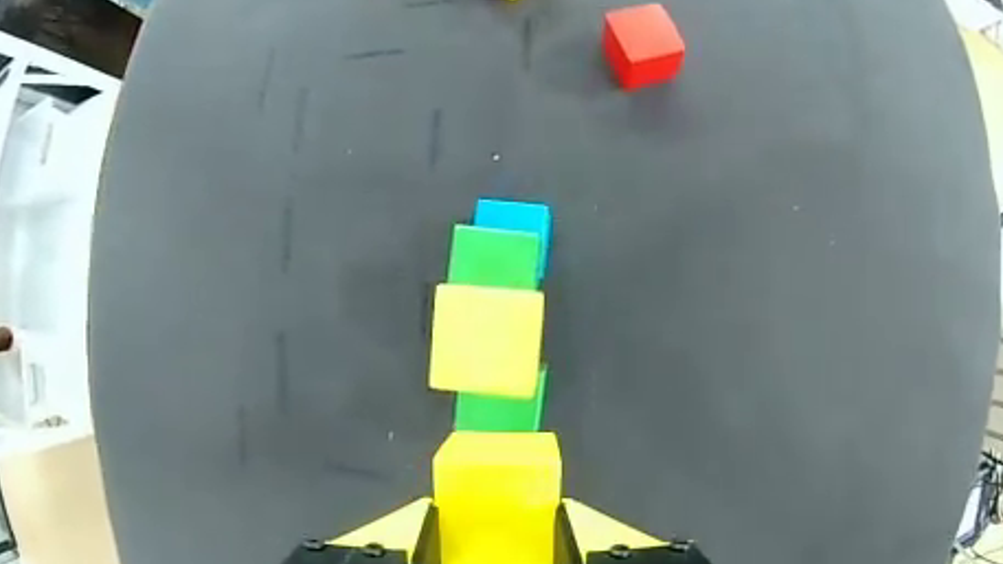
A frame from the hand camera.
To move the red cube at column 641, row 40 onto the spot of the small matte yellow cube at column 486, row 330 by the shortest path, which way does it go in the image, right or left? Format: JSON
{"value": "left"}
Turn the image upside down: which of the small matte yellow cube at column 486, row 330 or the red cube at column 641, row 40 would now appear lower? Format: JSON
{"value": "the red cube"}
Suppose the small green cube at column 486, row 255 stays put and the red cube at column 641, row 40 gets nudged away from it. Seen from the camera, does the red cube at column 641, row 40 slide right or left? Format: JSON
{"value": "right"}
